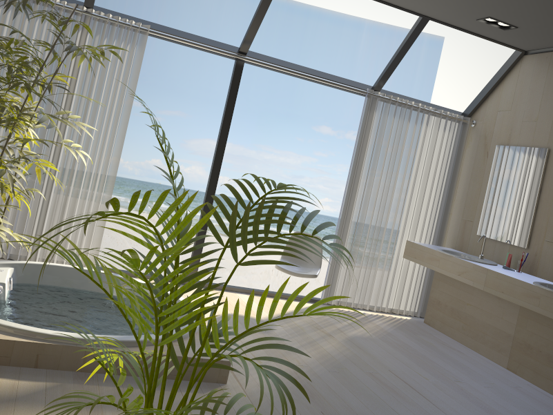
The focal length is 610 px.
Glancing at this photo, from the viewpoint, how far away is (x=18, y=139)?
2415 millimetres

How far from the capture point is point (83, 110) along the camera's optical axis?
194 inches

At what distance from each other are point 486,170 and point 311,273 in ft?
6.83

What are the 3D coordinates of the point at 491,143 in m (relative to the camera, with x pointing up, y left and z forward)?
(0.61, -2.07, 5.84)

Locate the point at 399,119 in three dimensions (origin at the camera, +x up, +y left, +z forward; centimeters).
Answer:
(85, -119, 583)

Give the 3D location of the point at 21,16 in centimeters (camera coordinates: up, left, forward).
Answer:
(148, 198, 467)

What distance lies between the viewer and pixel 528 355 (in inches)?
190

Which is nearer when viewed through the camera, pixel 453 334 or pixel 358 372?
pixel 358 372

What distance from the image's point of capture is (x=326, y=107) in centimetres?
1601

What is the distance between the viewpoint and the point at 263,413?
3.09 metres

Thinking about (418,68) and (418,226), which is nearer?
(418,226)

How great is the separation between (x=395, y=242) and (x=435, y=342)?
105cm

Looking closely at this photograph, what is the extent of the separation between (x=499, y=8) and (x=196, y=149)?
11689mm

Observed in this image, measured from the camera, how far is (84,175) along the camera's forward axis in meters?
4.97

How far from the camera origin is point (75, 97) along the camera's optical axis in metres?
4.89

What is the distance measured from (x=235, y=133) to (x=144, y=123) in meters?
2.30

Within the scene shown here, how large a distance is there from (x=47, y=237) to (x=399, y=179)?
3.23 m

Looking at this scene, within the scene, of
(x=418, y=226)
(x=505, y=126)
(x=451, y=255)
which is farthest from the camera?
(x=418, y=226)

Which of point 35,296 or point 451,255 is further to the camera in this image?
point 451,255

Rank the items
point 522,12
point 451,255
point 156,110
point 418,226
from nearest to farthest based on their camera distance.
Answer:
point 522,12
point 451,255
point 418,226
point 156,110

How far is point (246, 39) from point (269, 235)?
11.1 metres

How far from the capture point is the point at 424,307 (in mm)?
6232

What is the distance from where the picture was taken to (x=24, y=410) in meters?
2.59
